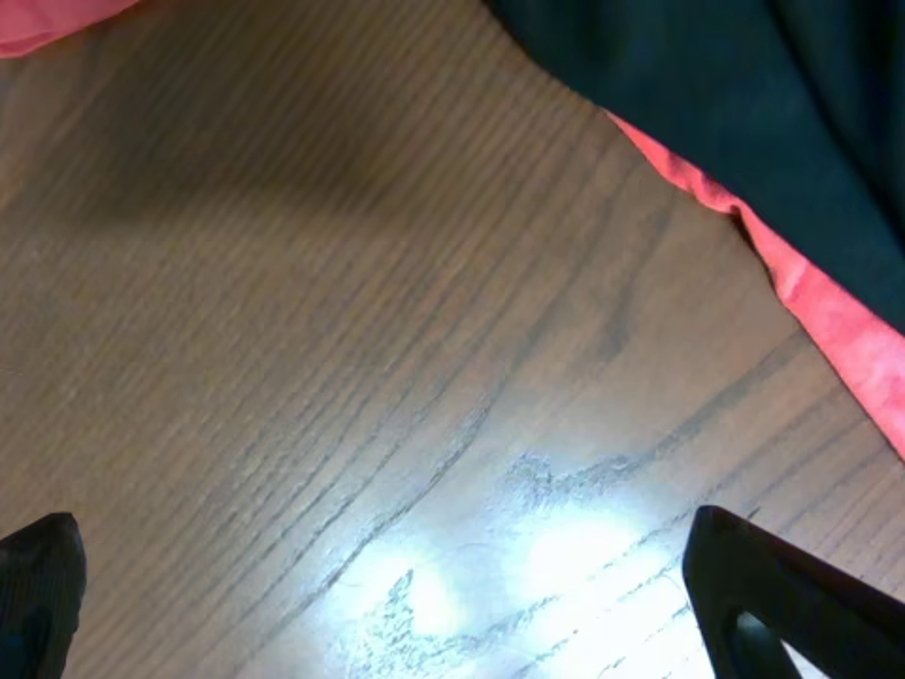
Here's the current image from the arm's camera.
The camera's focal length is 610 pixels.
Query: How far left/right must the TCP travel to sit in line with the cloth at (813, 97)? Report lengths in mm. Count left as positive.
Result: -129
Query: How far forward until the jaws are level with the cloth at (813, 97)? Report lengths in mm.
Result: 123
